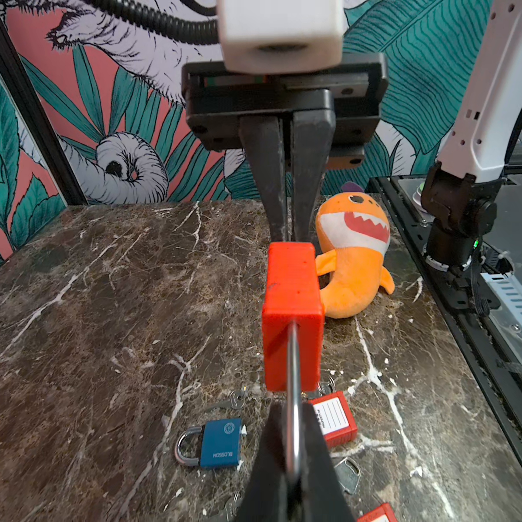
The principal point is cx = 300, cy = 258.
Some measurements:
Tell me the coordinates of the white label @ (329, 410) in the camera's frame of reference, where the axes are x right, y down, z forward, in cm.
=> (3.6, 14.6, 28.7)
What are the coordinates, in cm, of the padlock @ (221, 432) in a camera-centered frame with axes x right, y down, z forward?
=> (-6.8, 16.2, 28.1)
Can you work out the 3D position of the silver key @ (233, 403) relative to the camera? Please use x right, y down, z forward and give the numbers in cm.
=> (-6.4, 15.2, 31.5)
